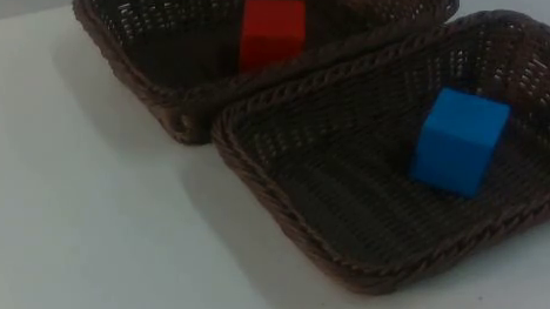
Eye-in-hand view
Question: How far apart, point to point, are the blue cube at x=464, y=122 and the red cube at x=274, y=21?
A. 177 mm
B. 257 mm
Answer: A.

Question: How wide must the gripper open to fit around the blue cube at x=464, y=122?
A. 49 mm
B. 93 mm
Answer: A.

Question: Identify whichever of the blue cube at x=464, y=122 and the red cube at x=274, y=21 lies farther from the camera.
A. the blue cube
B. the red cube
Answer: B.

